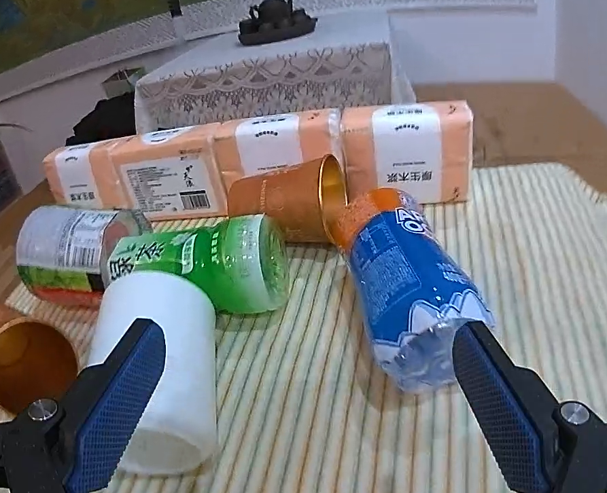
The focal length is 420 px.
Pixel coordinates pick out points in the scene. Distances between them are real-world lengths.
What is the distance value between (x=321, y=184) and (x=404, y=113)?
10.1 centimetres

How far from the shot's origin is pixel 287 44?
3.520 ft

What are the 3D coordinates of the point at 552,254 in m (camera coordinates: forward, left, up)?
(0.287, -0.194, -0.010)

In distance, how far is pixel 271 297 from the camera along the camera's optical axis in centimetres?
27.4

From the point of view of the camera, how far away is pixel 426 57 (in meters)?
1.55

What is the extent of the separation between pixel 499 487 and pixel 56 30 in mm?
2353

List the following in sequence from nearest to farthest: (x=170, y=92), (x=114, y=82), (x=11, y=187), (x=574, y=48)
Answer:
(x=170, y=92) → (x=574, y=48) → (x=114, y=82) → (x=11, y=187)

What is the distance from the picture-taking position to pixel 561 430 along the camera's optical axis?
0.07m

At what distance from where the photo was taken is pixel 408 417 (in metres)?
0.22

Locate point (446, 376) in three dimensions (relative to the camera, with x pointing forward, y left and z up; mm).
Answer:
(212, -77, -72)

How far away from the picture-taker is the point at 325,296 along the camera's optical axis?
30.4 centimetres

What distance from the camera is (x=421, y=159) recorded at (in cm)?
34.0

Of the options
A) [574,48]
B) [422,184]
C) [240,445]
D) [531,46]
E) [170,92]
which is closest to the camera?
[240,445]

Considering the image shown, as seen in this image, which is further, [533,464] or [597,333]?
[597,333]

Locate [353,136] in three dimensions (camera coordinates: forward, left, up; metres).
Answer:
(0.340, -0.042, 0.091)

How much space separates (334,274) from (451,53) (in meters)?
1.56

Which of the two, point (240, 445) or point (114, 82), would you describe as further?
point (114, 82)

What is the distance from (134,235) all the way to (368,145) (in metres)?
0.20

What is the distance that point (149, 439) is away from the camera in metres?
0.18

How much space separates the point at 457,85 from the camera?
1577mm

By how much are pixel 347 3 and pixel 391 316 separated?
1.62 m

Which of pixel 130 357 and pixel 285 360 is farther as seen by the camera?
pixel 285 360

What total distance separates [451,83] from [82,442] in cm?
180.6
